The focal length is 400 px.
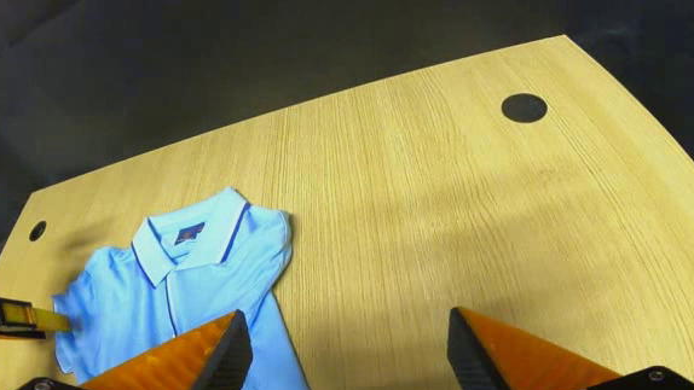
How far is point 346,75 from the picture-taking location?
1.740 feet

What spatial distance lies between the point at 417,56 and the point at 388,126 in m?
0.139

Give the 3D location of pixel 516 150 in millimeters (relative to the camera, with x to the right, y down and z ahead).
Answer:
(177, -49, 376)

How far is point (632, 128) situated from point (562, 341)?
26.9 centimetres

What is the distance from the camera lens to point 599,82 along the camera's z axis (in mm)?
399

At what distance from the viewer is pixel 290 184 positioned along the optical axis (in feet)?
1.485

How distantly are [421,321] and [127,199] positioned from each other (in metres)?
0.488

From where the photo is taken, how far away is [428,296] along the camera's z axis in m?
0.298

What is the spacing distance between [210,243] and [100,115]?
33.6cm

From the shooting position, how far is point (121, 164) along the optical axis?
63.2cm

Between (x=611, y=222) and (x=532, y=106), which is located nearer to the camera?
(x=611, y=222)

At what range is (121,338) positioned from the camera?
0.345 m

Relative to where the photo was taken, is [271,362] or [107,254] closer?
[271,362]

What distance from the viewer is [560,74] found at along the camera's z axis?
0.435 meters

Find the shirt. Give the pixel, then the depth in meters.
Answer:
(191, 290), 0.372 meters

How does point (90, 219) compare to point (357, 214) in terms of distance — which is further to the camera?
point (90, 219)

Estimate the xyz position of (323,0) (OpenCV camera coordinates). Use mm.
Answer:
(-27, -262, 410)

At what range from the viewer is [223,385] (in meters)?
0.108
